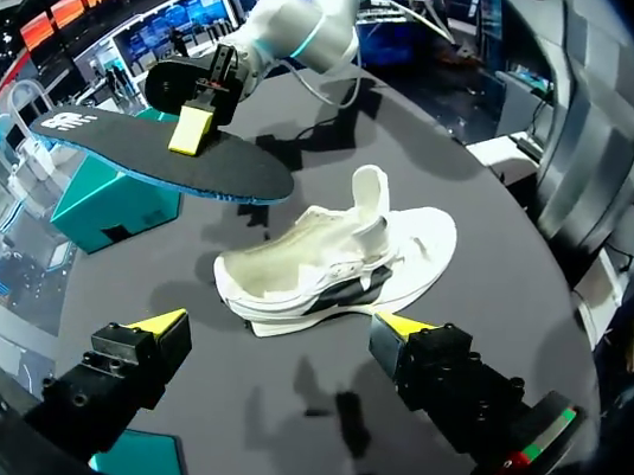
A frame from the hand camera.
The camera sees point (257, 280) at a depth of 24.5 cm.
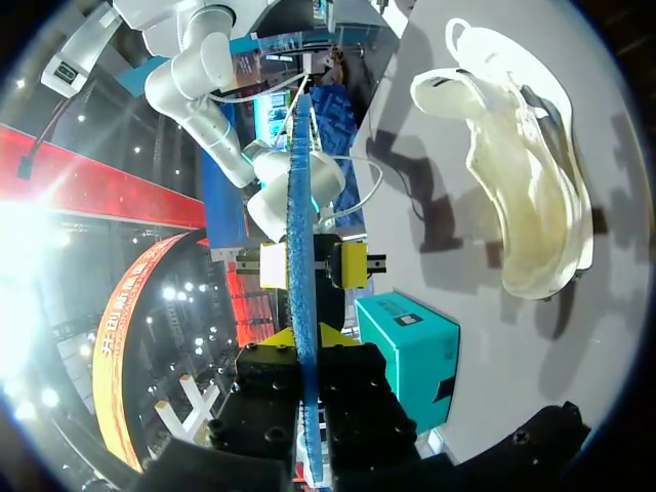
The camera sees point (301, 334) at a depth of 7.4 cm.
